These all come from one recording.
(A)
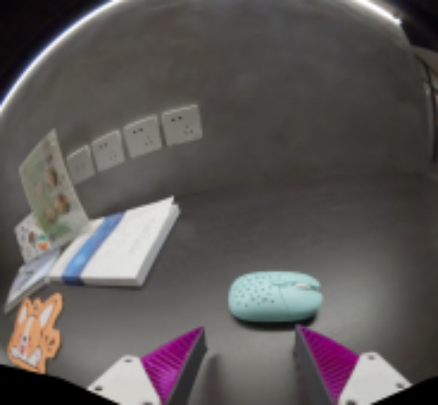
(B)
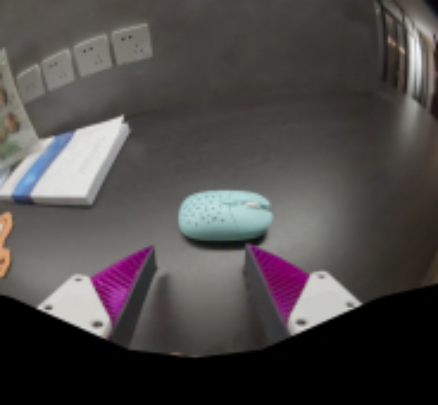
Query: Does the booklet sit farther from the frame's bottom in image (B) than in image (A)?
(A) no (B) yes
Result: (B) yes
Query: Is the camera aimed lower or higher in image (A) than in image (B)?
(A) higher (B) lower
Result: (A) higher
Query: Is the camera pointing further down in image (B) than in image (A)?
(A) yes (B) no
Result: (A) yes
